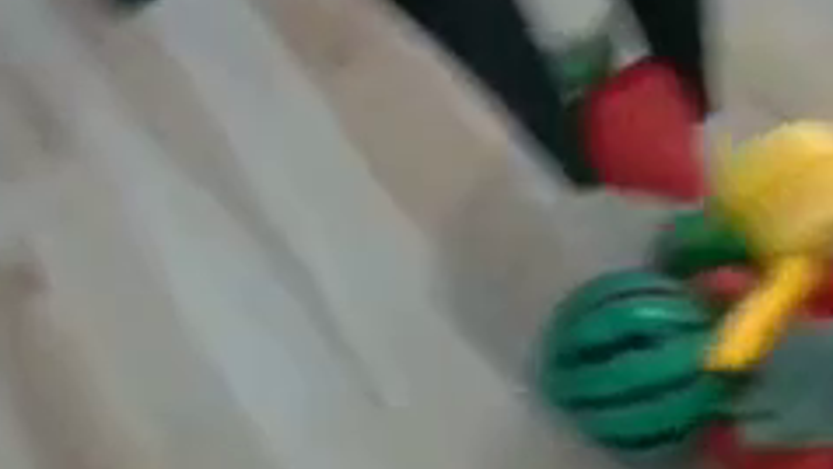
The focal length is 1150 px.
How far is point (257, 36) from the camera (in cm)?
51.5
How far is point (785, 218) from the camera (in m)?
0.39
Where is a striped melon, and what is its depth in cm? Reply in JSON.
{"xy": [628, 383], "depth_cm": 35.1}
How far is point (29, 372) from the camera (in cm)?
44.9
